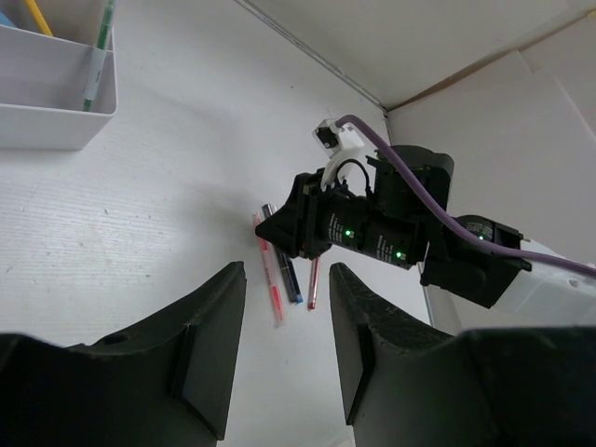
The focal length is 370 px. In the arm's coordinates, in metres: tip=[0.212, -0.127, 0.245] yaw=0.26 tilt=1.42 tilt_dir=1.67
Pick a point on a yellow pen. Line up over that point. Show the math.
Yellow pen: at (40, 22)
Spot straight below the gripper: (82, 339)
Error right in the picture ≈ -0.106 m
Error up in the picture ≈ 0.215 m
Picture right, in the arm's axes = (cos(yaw), sin(yaw)) = (cos(0.26), sin(0.26)) = (0.966, 0.257)
Picture up, in the arm's axes = (-sin(yaw), cos(yaw)) = (-0.257, 0.966)
Move = error right × picture right + error up × picture up = -0.106 × (0.966, 0.257) + 0.215 × (-0.257, 0.966) = (-0.158, 0.180) m
Goal = tip + move = (0.212, -0.127) + (-0.158, 0.180) = (0.054, 0.053) m
Length of the move = √((-0.158)² + 0.180²) = 0.240 m
Lined up already (within 0.02 m)? 0.240 ≥ 0.02, so no
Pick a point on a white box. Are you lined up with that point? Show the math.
White box: at (44, 69)
Spot straight below the gripper: (82, 339)
Error right in the picture ≈ -0.093 m
Error up in the picture ≈ 0.189 m
Picture right, in the arm's axes = (cos(yaw), sin(yaw)) = (cos(0.26), sin(0.26)) = (0.966, 0.257)
Picture up, in the arm's axes = (-sin(yaw), cos(yaw)) = (-0.257, 0.966)
Move = error right × picture right + error up × picture up = -0.093 × (0.966, 0.257) + 0.189 × (-0.257, 0.966) = (-0.138, 0.159) m
Goal = tip + move = (0.212, -0.127) + (-0.138, 0.159) = (0.074, 0.032) m
Length of the move = √((-0.138)² + 0.159²) = 0.211 m
Lined up (within 0.02 m)? 0.211 ≥ 0.02, so no
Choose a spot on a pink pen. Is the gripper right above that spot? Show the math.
Pink pen: at (265, 250)
Spot straight below the gripper: (82, 339)
Error right in the picture ≈ 0.197 m
Error up in the picture ≈ 0.138 m
Picture right, in the arm's axes = (cos(yaw), sin(yaw)) = (cos(0.26), sin(0.26)) = (0.966, 0.257)
Picture up, in the arm's axes = (-sin(yaw), cos(yaw)) = (-0.257, 0.966)
Move = error right × picture right + error up × picture up = 0.197 × (0.966, 0.257) + 0.138 × (-0.257, 0.966) = (0.155, 0.184) m
Goal = tip + move = (0.212, -0.127) + (0.155, 0.184) = (0.367, 0.057) m
Length of the move = √(0.155² + 0.184²) = 0.241 m
Lined up (within 0.02 m)? 0.241 ≥ 0.02, so no
